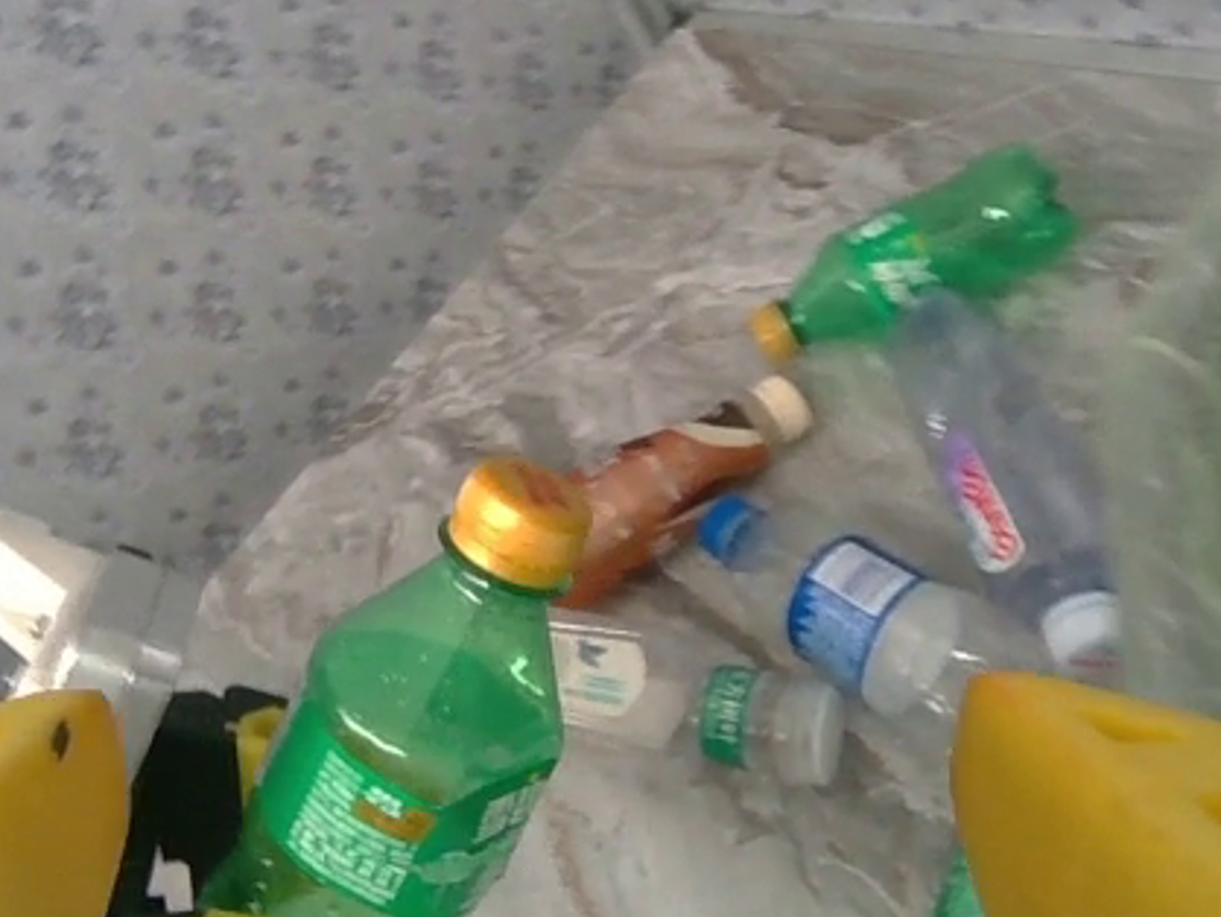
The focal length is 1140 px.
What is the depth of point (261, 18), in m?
0.725
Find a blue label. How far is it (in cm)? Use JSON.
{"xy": [851, 588], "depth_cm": 44.5}
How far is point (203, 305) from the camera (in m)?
0.749
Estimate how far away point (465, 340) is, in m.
0.759
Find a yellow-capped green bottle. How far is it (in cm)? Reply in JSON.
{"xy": [416, 754], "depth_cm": 23.9}
